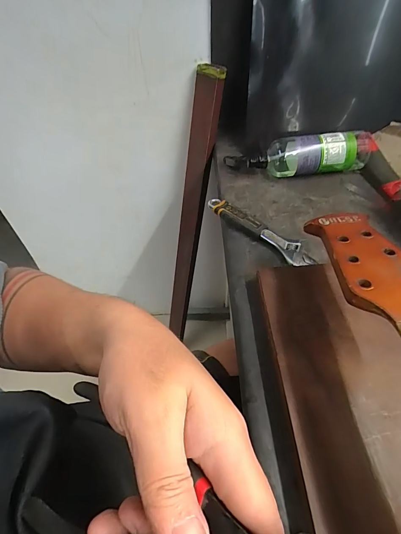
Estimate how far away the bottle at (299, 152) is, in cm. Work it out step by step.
Edges: (224, 163), (375, 147)
Real size parallel to the image plane ≈ 27.0 cm
Size in pixels = √((375 - 224)² + (163 - 147)²) = 152 px
Focal length ≈ 310 px
Distance from the camera = focal length · real size / size in pixels = 310 · 27.0 / 152 = 55.1 cm
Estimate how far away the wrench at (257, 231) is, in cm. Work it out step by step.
Edges: (216, 198), (313, 265)
Real size parallel to the image plane ≈ 17.8 cm
Size in pixels = √((313 - 216)² + (265 - 198)²) = 118 px
Distance from the camera = focal length · real size / size in pixels = 310 · 17.8 / 118 = 46.8 cm
